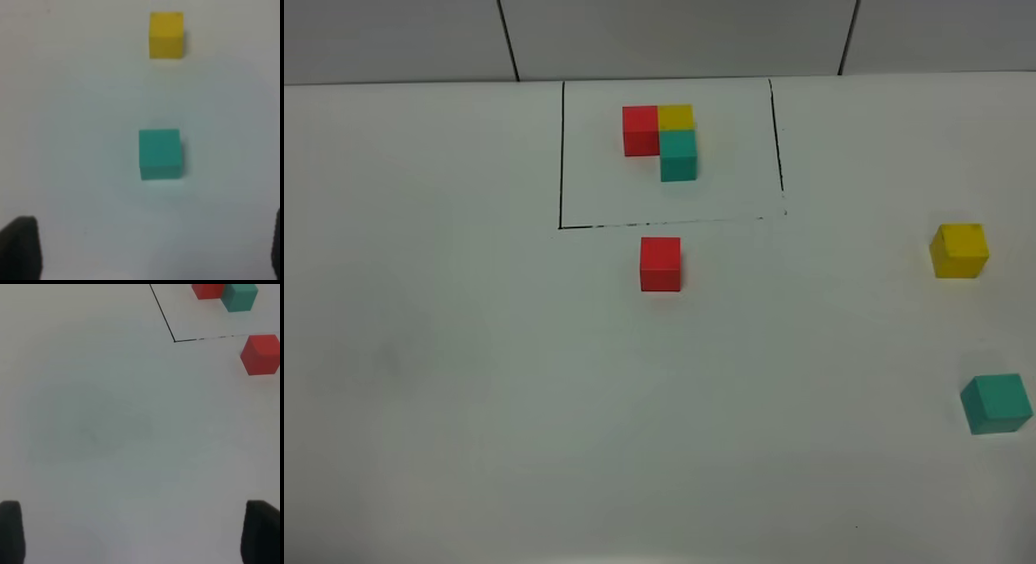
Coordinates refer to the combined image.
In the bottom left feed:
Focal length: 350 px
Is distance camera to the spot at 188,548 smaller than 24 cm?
no
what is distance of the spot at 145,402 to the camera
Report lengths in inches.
roughly 18.3 in
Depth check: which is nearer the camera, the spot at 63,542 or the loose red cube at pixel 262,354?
the spot at 63,542
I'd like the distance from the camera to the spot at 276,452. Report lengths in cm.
roughly 43.2 cm
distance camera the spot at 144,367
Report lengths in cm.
roughly 50.3 cm
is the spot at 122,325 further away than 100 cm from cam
no
